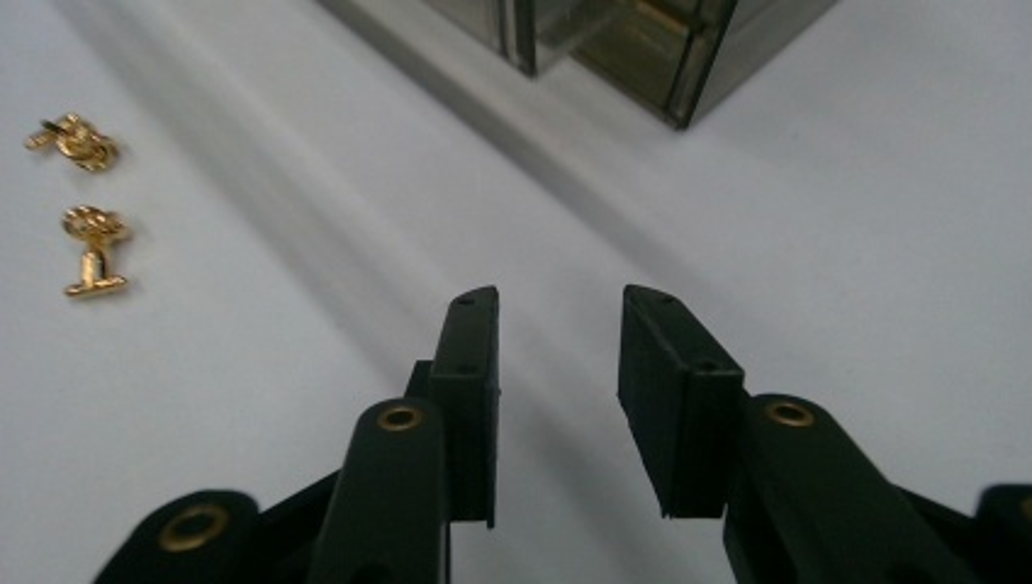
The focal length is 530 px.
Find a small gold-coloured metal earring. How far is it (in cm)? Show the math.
Pixel: (96, 225)
Edge pixels: (97, 210), (97, 293)
Apparent span = 293 - 210 = 83 px
Physical span ≈ 2.4 cm
Depth = focal length × physical span / apparent span = 530 × 2.4 / 83 = 15.3 cm
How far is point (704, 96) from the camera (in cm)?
16.2
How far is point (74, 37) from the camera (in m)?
0.19
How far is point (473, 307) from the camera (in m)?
0.10
